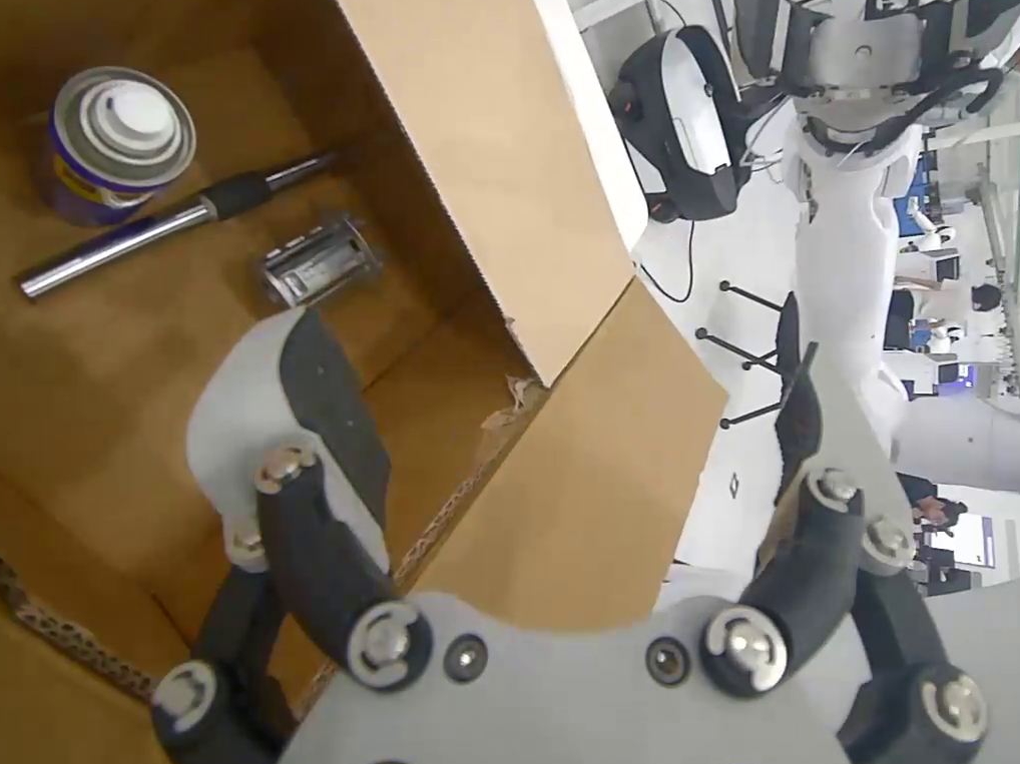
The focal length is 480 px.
Q: Suppose a robot drags the short metal cylinder seen at (320, 271) a little to the left. Relative to the image, is that away from the centre or toward the centre?
A: Away from the centre
Q: Moving the short metal cylinder seen at (320, 271) away from the photo's centre by pushing: which side is the pusher on, right or left?
A: Right
Q: If the two objects were actually the same size, which would look smaller in the image, the small blue can seen at (117, 144) or the short metal cylinder seen at (320, 271)?
A: The short metal cylinder
